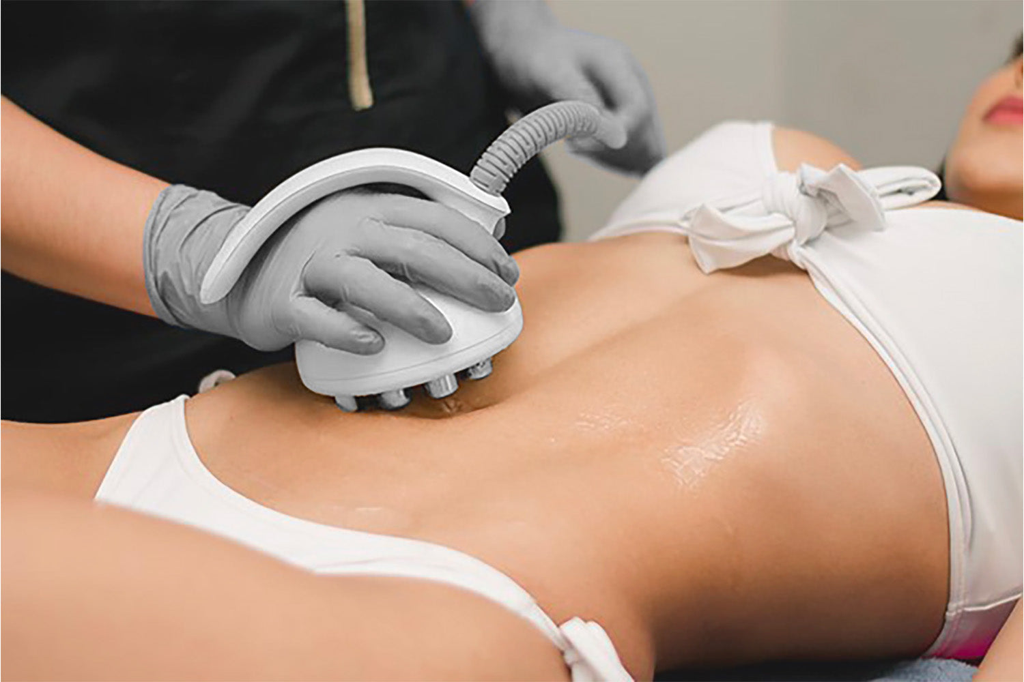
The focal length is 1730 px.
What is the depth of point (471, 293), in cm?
81.7
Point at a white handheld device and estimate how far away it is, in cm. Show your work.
Location: (439, 188)
Opposite edges: (295, 354), (590, 106)
Apparent span = √((590 − 295)² + (354 − 106)²) = 385 px
Actual span ≈ 18.6 cm
Distance from the camera = focal length × actual span / apparent span = 1730 × 18.6 / 385 = 83.6 cm
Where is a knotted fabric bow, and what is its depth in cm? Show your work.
Location: (800, 211)
Opposite edges: (689, 241), (935, 176)
Apparent span = √((935 − 689)² + (241 − 176)²) = 254 px
Actual span ≈ 13.8 cm
Distance from the camera = focal length × actual span / apparent span = 1730 × 13.8 / 254 = 94.0 cm
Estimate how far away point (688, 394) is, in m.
0.856
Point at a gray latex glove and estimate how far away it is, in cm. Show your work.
Location: (325, 268)
Opposite edges: (143, 262), (518, 271)
Apparent span = √((518 − 143)² + (271 − 262)²) = 375 px
Actual span ≈ 18.0 cm
Distance from the camera = focal length × actual span / apparent span = 1730 × 18.0 / 375 = 83.0 cm
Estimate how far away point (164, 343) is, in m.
1.074
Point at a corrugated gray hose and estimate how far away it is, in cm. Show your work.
Location: (538, 139)
Opposite edges: (469, 174), (614, 119)
Apparent span = √((614 − 469)² + (174 − 119)²) = 155 px
Actual span ≈ 7.7 cm
Distance from the camera = focal length × actual span / apparent span = 1730 × 7.7 / 155 = 85.9 cm
